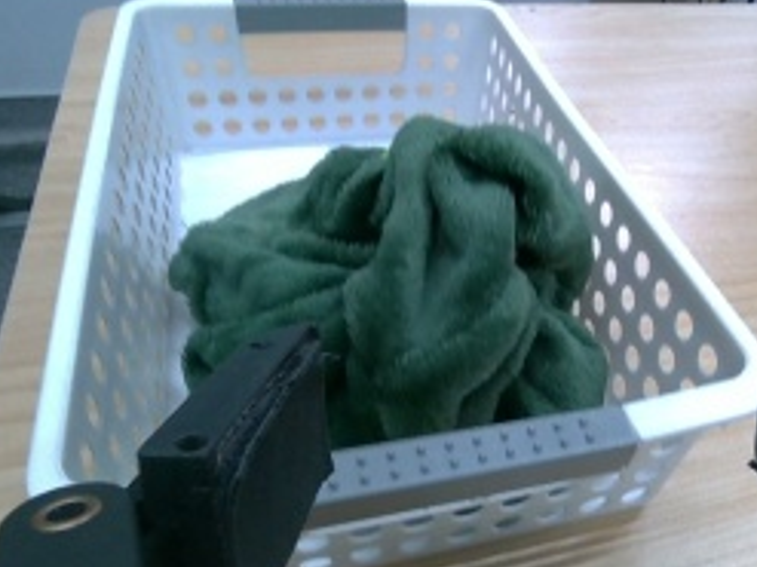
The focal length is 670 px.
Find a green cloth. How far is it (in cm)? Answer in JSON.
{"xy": [418, 249], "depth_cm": 18.0}
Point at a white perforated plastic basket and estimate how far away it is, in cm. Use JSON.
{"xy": [219, 121], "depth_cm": 32.8}
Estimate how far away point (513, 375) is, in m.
0.19
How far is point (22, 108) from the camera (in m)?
1.33
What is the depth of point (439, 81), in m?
0.34
